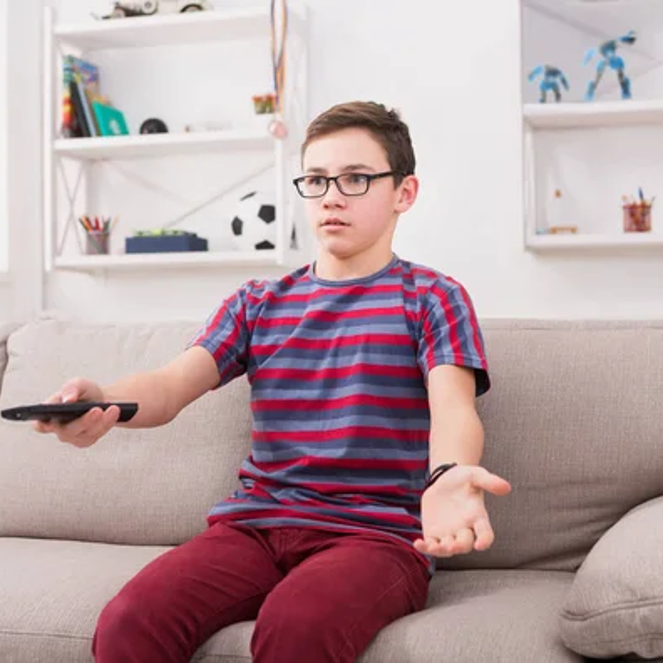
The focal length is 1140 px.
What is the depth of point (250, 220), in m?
3.289
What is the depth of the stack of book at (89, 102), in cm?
342.8
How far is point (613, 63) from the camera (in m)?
3.016
